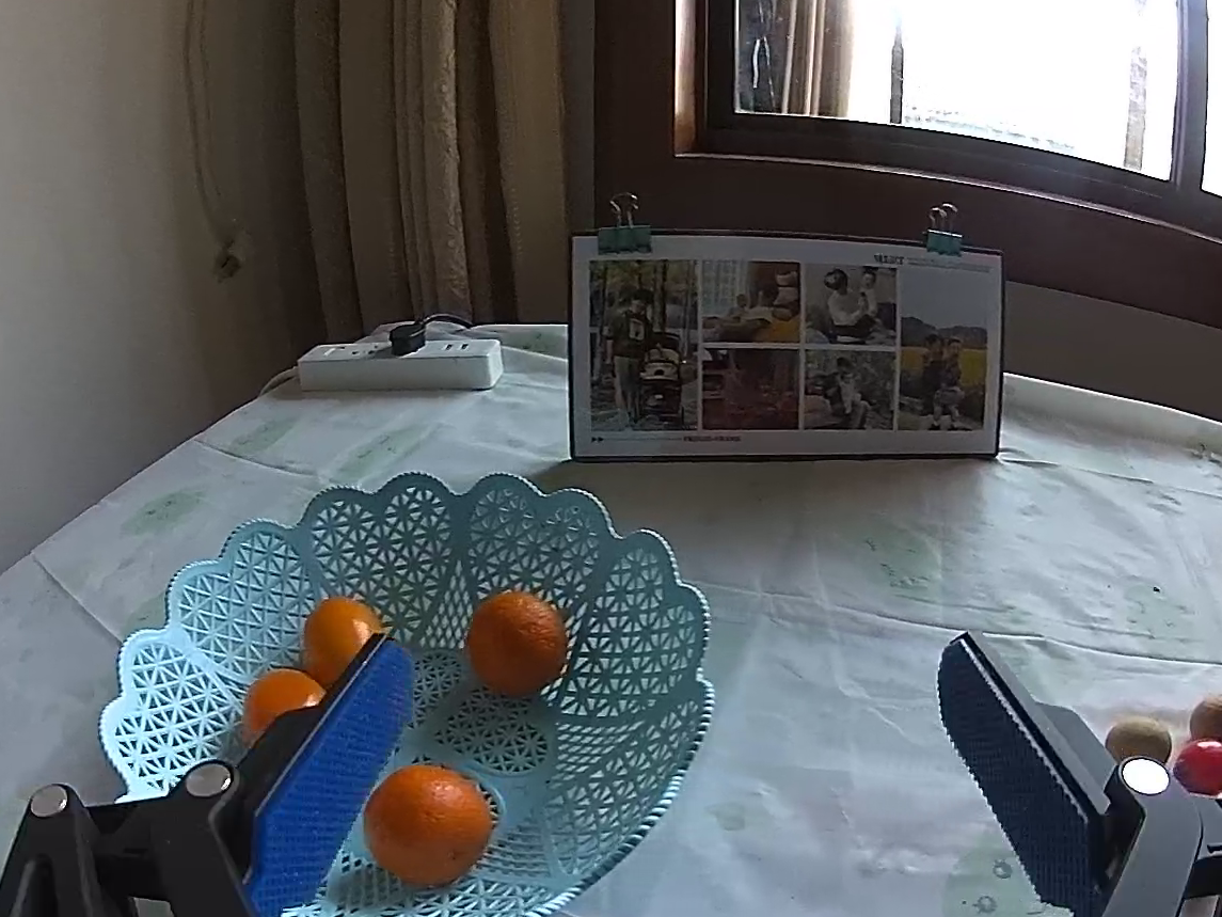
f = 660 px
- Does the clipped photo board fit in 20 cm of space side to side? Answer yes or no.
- Yes
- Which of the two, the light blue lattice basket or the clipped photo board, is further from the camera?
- The clipped photo board
